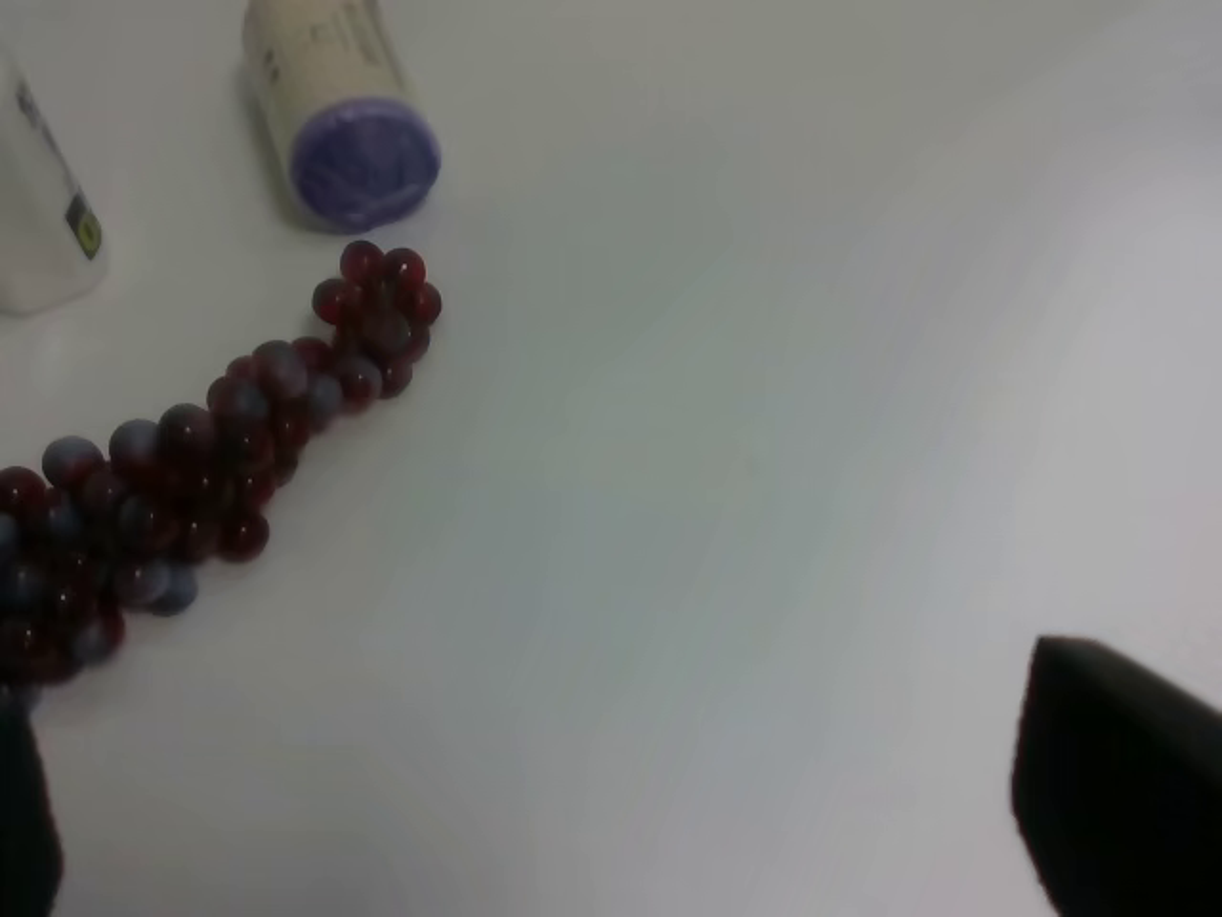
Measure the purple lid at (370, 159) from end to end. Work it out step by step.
Physical size ≈ 6.2 cm
Endpoints: (300, 194), (430, 130)
Size in the image = √((430 − 300)² + (194 − 130)²) = 145 px
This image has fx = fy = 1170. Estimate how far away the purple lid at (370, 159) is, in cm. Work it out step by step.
Distance = focal length × physical size ÷ size in the image = 1170 × 6.2 ÷ 145 = 50.0 cm
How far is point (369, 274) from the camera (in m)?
0.483
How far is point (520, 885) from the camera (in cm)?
36.5
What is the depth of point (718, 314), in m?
0.502
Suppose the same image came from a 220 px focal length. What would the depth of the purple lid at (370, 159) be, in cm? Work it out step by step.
Distance = focal length × physical size ÷ size in the image = 220 × 6.2 ÷ 145 = 9.4 cm
